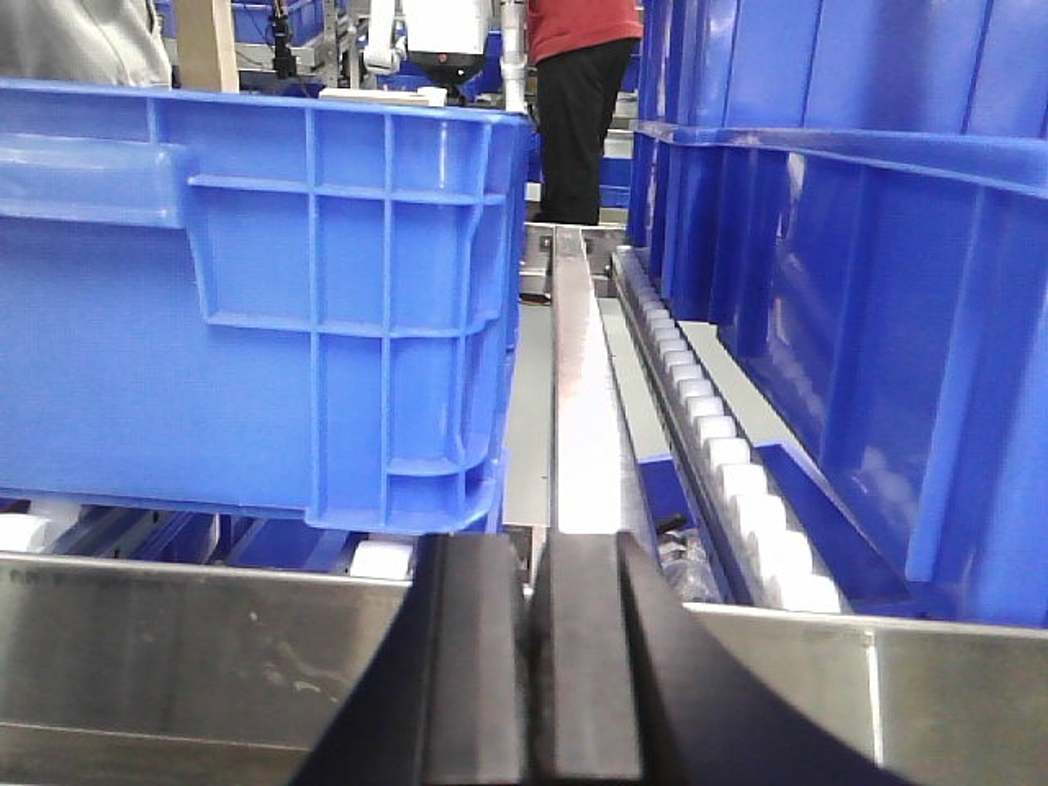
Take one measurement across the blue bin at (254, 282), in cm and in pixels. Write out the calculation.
Real size ≈ 16.2 cm
Edges: (239, 515), (266, 99)
Size in pixels = √((266 − 239)² + (515 − 99)²) = 417 px
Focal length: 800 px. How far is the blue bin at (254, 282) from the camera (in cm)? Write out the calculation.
Depth = focal length × real size / size in pixels = 800 × 16.2 / 417 = 31.1 cm
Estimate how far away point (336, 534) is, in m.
0.355
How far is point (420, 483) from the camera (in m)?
0.315
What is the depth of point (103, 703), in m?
0.260
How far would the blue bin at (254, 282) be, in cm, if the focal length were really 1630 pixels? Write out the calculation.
Depth = focal length × real size / size in pixels = 1630 × 16.2 / 417 = 63.3 cm
